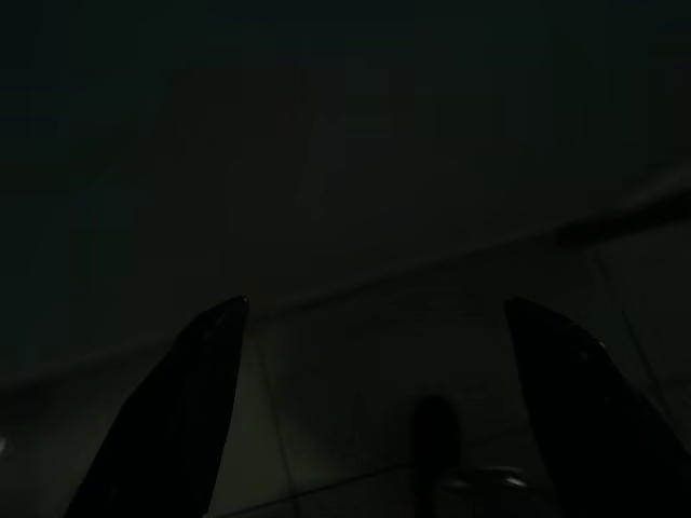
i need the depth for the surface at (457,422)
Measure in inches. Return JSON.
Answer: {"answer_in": 25.4}
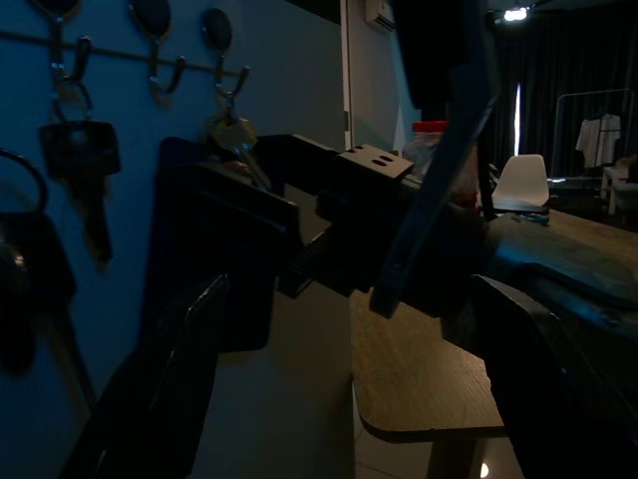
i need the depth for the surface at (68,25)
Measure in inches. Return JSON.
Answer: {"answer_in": 5.3}
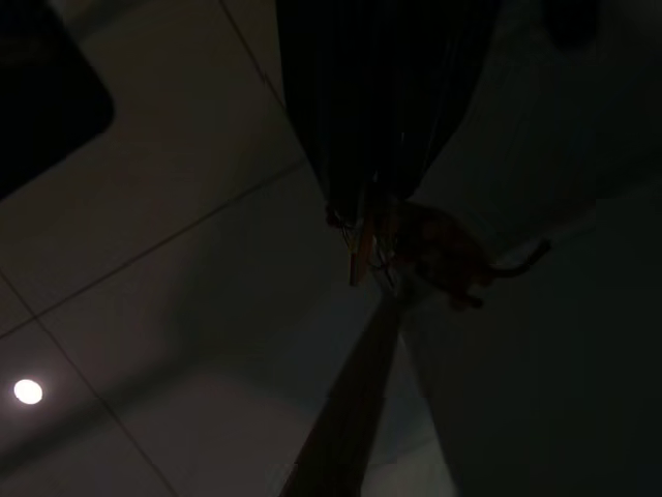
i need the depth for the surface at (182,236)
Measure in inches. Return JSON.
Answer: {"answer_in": 27.9}
